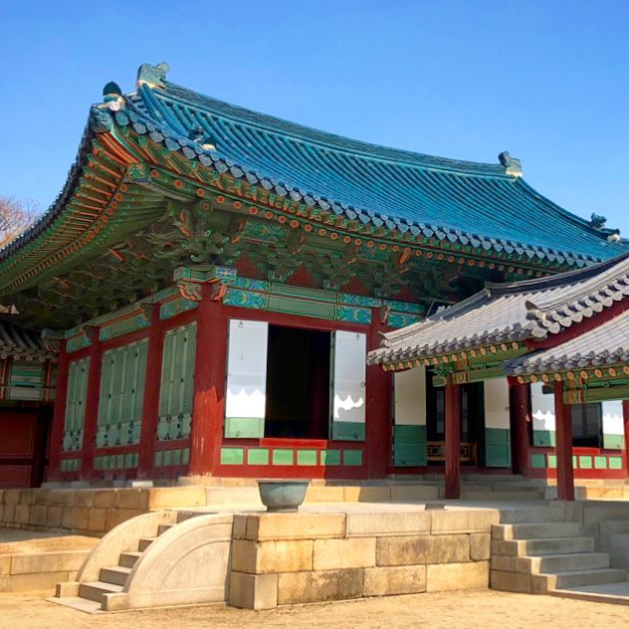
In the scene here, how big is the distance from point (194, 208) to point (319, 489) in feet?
15.5

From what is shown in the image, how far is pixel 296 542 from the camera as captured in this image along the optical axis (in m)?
9.10

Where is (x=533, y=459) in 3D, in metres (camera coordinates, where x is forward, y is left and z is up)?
(16.35, -4.19, -2.76)

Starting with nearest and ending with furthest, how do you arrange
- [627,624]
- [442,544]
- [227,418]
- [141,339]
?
1. [627,624]
2. [442,544]
3. [227,418]
4. [141,339]

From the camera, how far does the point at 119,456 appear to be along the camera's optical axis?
1660cm

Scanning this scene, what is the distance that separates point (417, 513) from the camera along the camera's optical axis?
10.2 meters

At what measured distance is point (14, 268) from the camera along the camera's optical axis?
56.7ft

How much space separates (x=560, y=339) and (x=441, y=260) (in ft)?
12.4

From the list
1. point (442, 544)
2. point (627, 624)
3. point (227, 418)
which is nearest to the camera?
point (627, 624)

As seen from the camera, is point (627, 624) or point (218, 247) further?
point (218, 247)

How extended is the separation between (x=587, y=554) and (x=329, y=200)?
635cm

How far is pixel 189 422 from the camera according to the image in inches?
550

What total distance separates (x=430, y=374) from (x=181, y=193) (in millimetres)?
6229

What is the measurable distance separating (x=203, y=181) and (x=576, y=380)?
594 centimetres

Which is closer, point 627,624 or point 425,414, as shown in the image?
point 627,624

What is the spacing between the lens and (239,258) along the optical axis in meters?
14.3

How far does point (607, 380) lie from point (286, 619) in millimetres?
6191

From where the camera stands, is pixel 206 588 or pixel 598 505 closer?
pixel 206 588

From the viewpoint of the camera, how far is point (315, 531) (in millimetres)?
9241

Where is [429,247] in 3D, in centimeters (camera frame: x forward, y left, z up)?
(1488, -201, 118)

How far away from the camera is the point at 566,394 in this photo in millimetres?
11981

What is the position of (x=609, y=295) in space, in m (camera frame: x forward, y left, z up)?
(12.80, -4.45, 0.29)

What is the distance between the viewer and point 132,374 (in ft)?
54.7
